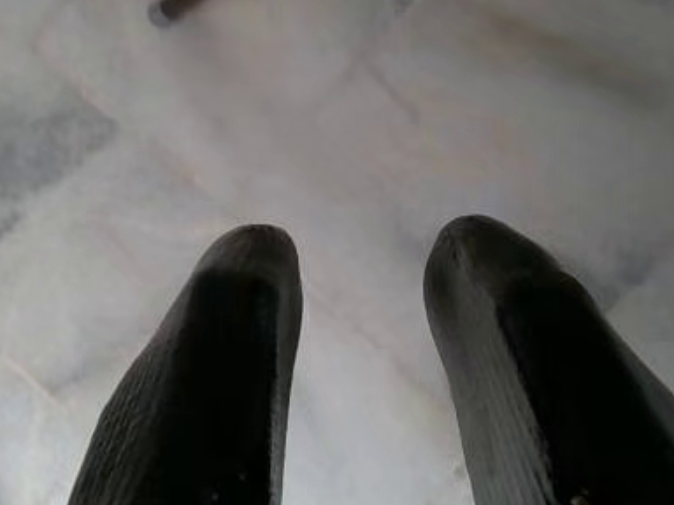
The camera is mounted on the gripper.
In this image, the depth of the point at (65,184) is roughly 72 cm.
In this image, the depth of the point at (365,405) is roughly 67 cm.
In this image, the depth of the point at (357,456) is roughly 67 cm.
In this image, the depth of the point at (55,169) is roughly 72 cm.
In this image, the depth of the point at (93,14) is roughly 73 cm.
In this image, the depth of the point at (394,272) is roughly 68 cm.
